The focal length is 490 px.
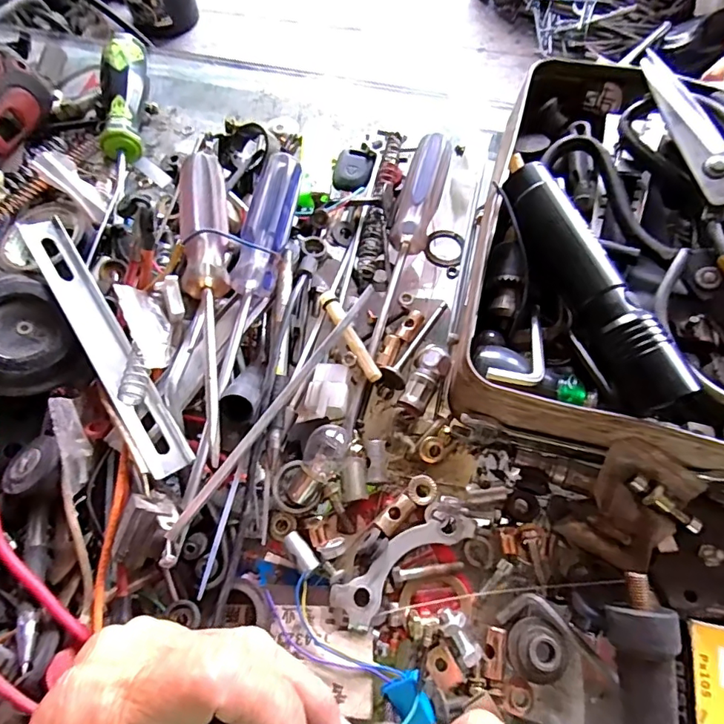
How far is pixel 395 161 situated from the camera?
1.161ft

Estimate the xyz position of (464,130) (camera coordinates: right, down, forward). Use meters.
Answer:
(0.079, -0.179, 0.378)

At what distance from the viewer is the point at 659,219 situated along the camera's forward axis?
28.4 cm

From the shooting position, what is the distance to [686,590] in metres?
0.230

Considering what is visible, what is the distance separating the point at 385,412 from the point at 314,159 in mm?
191

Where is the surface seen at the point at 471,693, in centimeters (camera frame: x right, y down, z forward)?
(5.0, 15.2, 22.5)

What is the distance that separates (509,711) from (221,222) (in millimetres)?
289

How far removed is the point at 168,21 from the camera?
6.630ft

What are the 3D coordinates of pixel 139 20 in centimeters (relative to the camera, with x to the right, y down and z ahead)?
(-93.4, -143.1, 205.5)

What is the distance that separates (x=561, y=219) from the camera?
0.250m

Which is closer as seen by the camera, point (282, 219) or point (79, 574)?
point (79, 574)

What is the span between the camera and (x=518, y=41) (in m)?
1.935

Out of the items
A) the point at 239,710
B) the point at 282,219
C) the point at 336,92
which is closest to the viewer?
the point at 239,710

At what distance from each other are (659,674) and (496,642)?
66 mm

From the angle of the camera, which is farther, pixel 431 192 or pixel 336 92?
pixel 336 92

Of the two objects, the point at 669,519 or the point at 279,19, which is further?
the point at 279,19

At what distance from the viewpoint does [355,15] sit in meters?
2.135

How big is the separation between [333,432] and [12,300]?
0.182 meters

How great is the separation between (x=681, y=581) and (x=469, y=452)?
11.4 centimetres

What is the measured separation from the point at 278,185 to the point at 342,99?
15.0 centimetres

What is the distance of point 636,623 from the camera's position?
206 millimetres

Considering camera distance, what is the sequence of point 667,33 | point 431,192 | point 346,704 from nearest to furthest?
point 346,704 < point 431,192 < point 667,33

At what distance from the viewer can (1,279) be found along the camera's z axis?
0.260 m
